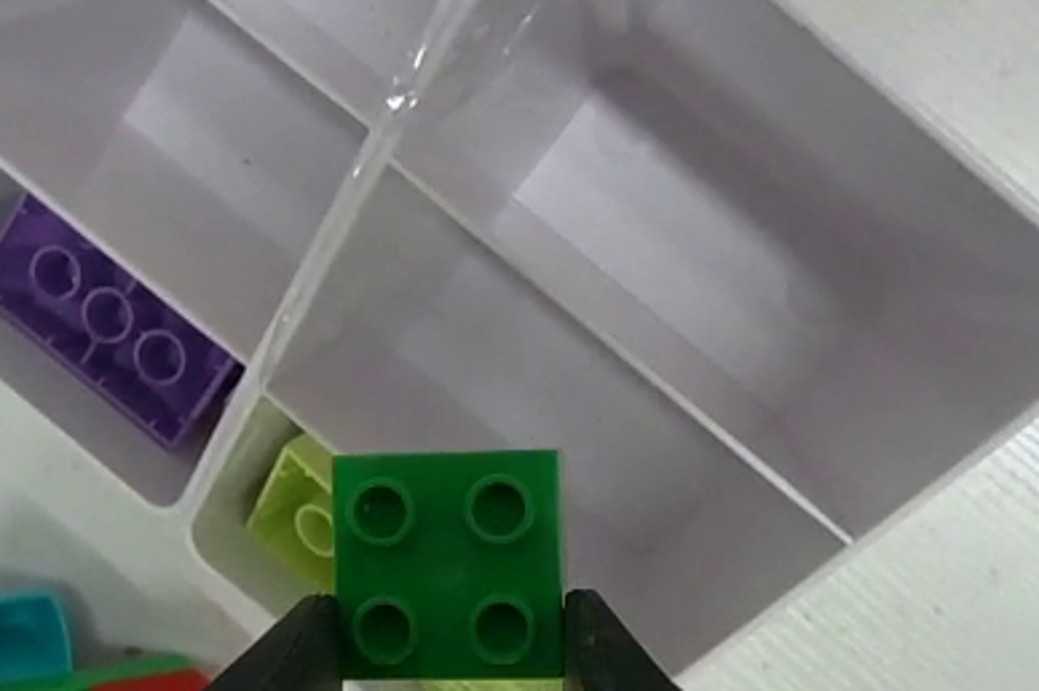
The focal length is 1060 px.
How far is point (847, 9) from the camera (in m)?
0.25
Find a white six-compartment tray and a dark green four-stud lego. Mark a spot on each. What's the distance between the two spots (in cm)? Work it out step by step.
White six-compartment tray: pixel (413, 97), depth: about 15.3 cm
Dark green four-stud lego: pixel (451, 561), depth: about 14.3 cm
Offset in the image plane: about 6.6 cm
Depth offset = 15.3 - 14.3 = 1.0 cm
Straight-line distance = sqrt(offset in the image plane^2 + depth offset^2) = sqrt(6.6^2 + 1.0^2) = 6.7 cm
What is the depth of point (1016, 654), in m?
0.27
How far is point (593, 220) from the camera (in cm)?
26.4
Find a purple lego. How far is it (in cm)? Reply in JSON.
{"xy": [108, 322], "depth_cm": 25.1}
